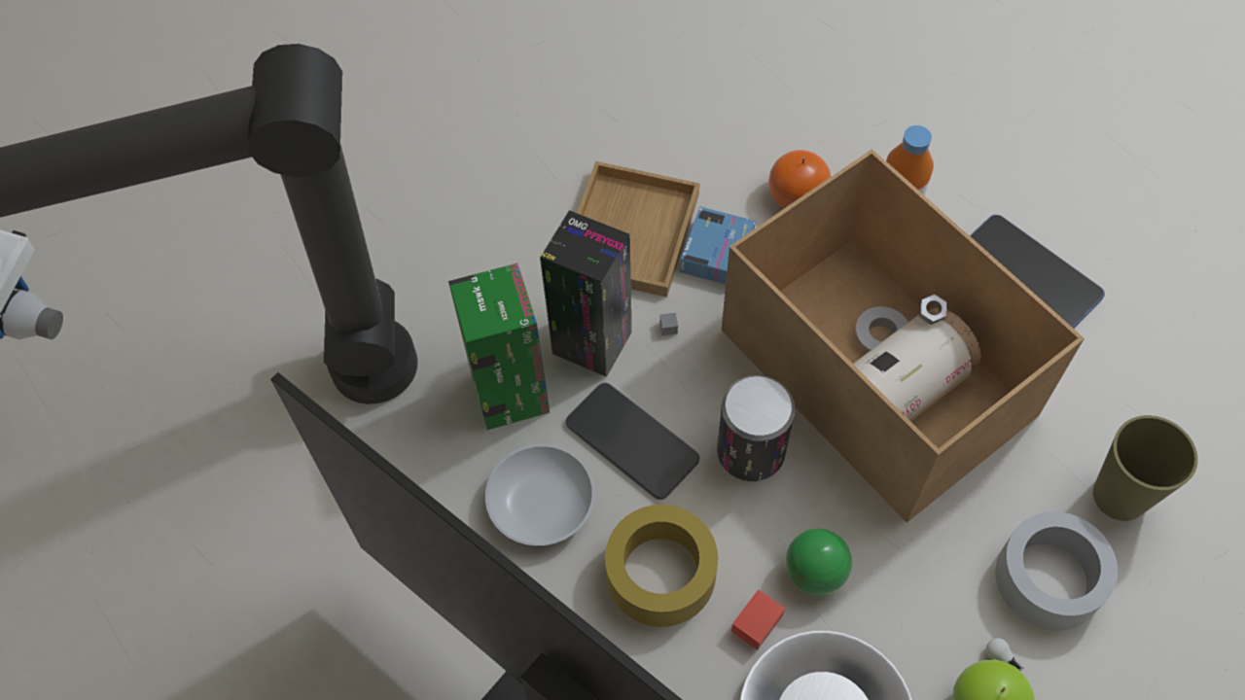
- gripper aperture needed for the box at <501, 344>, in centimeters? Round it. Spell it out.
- seven centimetres
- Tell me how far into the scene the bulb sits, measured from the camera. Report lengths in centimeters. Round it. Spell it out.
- one hundred twenty-seven centimetres
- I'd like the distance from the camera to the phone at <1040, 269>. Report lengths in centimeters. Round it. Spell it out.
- one hundred fifty centimetres
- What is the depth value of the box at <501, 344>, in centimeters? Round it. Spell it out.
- one hundred twenty-eight centimetres
